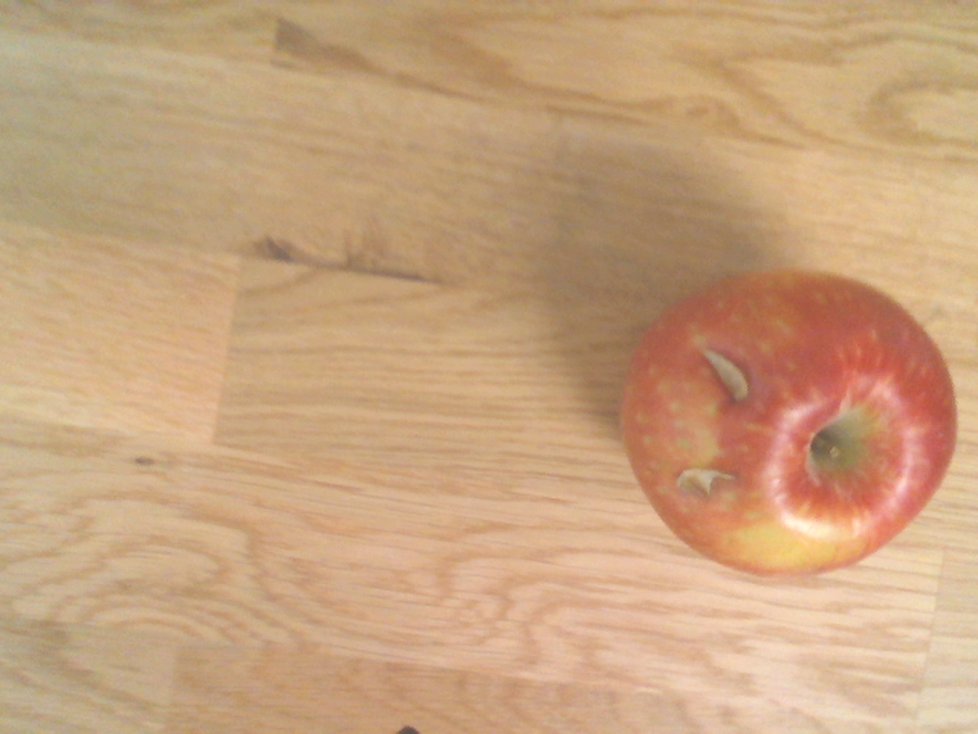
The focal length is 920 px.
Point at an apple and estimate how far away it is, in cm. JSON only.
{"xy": [789, 419], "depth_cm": 19.9}
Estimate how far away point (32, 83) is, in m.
0.245
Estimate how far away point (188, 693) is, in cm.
25.3
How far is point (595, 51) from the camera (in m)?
0.252
